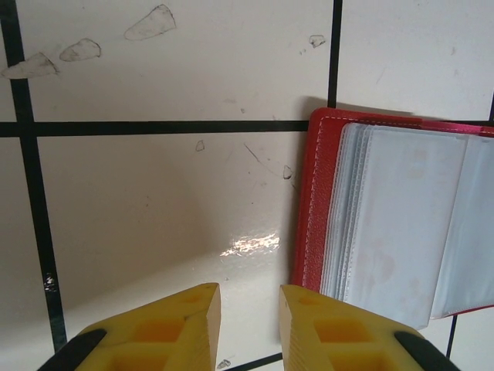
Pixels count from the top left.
The card holder at (386, 224) is located 6.9 centimetres from the end effector's fingertips.
